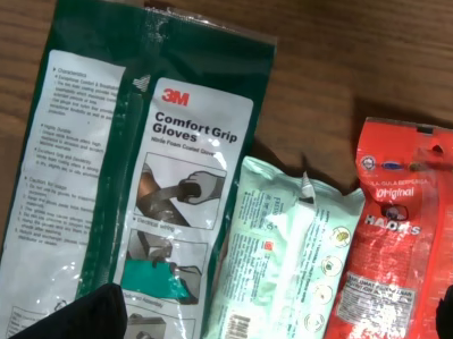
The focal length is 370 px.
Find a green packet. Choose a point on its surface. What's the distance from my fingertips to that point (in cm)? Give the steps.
Where the fingertips would meet: at (275, 305), depth ≈ 9.5 cm
Green packet: at (295, 218), depth ≈ 22.5 cm
Forward = object depth − fingertip depth = 22.5 − 9.5 = 13.0 cm
Right of the fingertips ≈ 1.1 cm
Down from the fingertips ≈ -0.7 cm
Distance = √(forward² + right² + down²) = √(13.0² + 1.1² + (-0.7)²) = 13.1 cm
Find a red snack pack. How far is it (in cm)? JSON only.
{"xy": [434, 170], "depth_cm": 23.2}
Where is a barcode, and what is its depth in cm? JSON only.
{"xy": [237, 327], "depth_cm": 23.0}
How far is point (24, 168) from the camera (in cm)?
22.5
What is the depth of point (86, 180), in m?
0.22
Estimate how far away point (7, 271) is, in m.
0.23
